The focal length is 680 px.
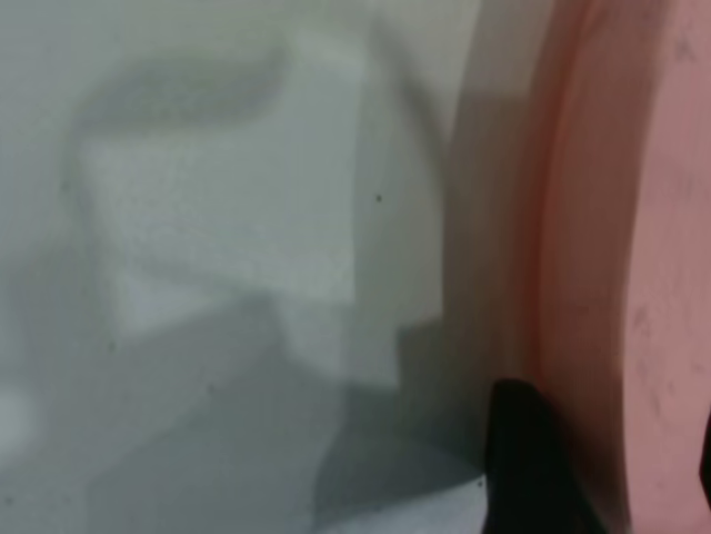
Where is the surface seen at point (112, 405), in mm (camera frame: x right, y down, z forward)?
(-31, 16, 84)

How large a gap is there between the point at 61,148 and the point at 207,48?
21mm

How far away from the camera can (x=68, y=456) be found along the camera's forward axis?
8.2 cm

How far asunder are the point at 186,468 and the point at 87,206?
37 millimetres

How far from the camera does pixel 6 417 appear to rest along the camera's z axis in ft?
0.253

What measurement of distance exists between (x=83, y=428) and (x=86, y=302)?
1.6 cm

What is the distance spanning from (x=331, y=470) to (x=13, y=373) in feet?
0.160

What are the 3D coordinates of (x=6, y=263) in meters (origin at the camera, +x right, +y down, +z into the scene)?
(-0.039, -0.001, 0.074)

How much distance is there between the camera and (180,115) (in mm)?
82

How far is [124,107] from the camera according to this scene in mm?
78

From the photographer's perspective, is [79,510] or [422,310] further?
[422,310]

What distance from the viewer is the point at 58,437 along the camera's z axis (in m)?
0.081

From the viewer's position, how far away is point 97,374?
0.082 meters

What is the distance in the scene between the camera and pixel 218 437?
0.093 m

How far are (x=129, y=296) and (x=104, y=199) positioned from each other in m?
0.012

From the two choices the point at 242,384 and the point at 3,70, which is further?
the point at 242,384

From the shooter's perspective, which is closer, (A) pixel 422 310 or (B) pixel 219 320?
(B) pixel 219 320

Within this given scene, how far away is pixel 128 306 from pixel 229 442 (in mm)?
25

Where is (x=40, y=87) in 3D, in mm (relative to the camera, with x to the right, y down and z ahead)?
(-34, -20, 73)

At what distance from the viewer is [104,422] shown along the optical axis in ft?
0.275

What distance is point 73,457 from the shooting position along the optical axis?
82 millimetres
